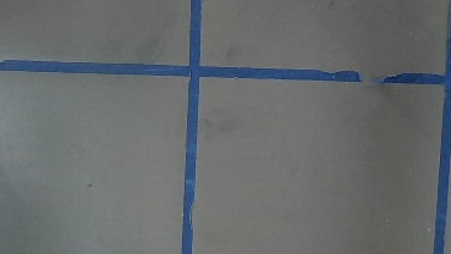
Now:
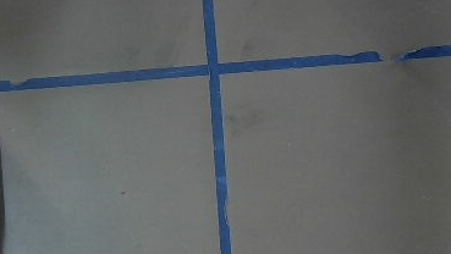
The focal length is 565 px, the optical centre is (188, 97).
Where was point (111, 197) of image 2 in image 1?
[77, 188]
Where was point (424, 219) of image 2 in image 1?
[385, 241]
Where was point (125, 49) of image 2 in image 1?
[107, 41]
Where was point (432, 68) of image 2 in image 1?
[409, 94]
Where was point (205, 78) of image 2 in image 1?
[186, 79]
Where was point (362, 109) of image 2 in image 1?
[337, 127]
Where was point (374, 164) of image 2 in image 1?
[343, 182]
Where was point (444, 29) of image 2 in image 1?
[425, 57]
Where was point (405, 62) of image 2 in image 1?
[384, 86]
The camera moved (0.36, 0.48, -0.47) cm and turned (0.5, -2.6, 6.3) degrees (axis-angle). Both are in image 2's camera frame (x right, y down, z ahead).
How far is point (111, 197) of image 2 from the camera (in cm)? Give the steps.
Match in image 1: (77, 188)
Lens distortion: small
Without the rotation = (77, 188) rotated by (-0.5, 2.6, -6.3) degrees = (114, 203)
Parallax in y = 203 - 197 = 6 px, too small to triangulate
Depth ≈ 52.8 cm
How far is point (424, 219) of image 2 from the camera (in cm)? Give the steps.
Match in image 1: (385, 241)
Lens distortion: small
Without the rotation = (385, 241) rotated by (-0.5, 2.6, -6.3) degrees = (430, 224)
Parallax in x = 430 - 424 = 6 px, too small to triangulate
Depth ≈ 52.3 cm
